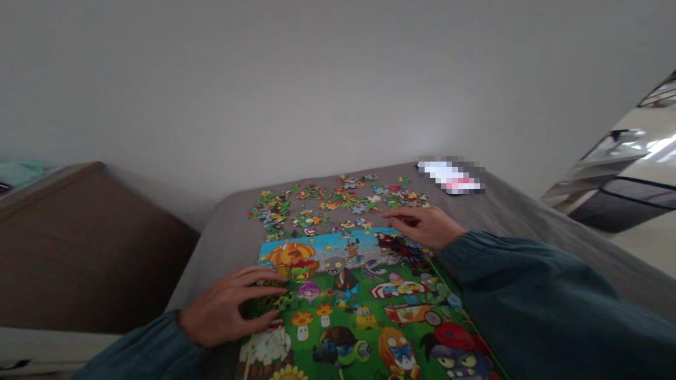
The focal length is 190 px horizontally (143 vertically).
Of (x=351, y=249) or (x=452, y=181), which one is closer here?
(x=351, y=249)

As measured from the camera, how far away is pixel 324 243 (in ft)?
1.209

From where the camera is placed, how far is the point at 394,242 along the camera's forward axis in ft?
1.180

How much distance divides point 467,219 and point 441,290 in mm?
189

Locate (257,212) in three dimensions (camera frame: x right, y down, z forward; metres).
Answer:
(-0.193, 0.071, 0.452)

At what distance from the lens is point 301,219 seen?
0.422 meters

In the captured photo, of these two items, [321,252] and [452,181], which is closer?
[321,252]

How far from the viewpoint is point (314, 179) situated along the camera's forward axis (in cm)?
55.2

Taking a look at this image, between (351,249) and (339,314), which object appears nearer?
(339,314)

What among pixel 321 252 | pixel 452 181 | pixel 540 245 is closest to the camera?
pixel 540 245

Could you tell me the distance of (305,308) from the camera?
0.271 m

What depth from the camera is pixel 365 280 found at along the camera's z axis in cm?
30.2

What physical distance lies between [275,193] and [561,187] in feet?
5.399

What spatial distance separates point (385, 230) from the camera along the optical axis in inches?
15.09

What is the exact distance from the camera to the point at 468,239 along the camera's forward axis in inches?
10.52

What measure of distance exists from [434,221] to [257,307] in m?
0.305

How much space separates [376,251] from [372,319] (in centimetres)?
12.2

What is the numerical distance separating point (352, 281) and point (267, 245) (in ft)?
0.591

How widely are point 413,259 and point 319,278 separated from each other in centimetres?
15.9

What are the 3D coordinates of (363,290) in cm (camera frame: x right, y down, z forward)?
(3.6, 19.7, 28.8)

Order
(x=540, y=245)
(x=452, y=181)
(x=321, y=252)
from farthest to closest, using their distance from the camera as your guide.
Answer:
(x=452, y=181), (x=321, y=252), (x=540, y=245)

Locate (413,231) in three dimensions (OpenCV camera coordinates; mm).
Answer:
(112, 82, 298)

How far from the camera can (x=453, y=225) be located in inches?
11.25
